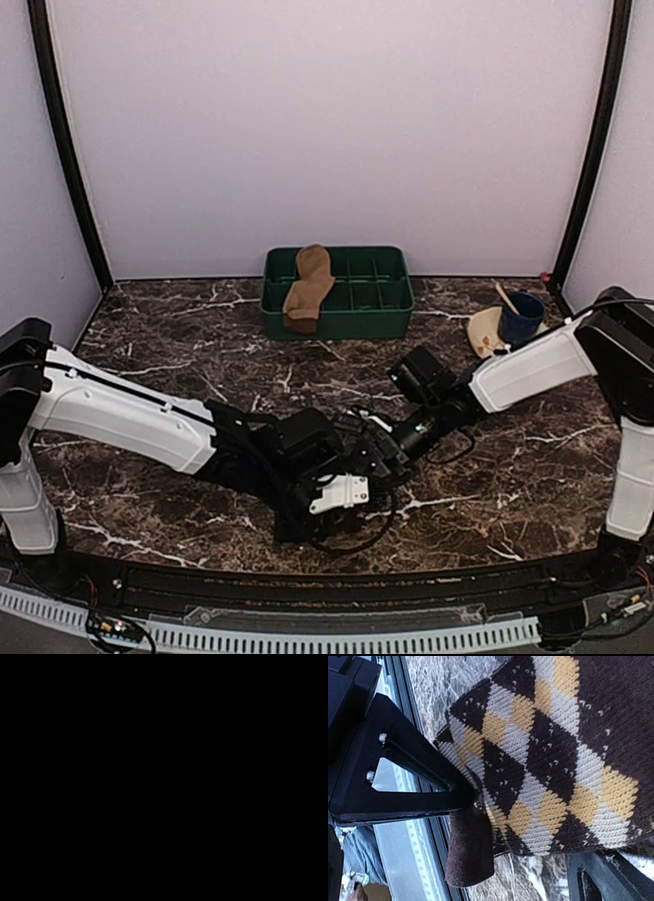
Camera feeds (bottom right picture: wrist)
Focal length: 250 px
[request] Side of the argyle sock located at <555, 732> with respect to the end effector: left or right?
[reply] right
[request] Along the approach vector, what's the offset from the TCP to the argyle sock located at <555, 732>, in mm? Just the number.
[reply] 28
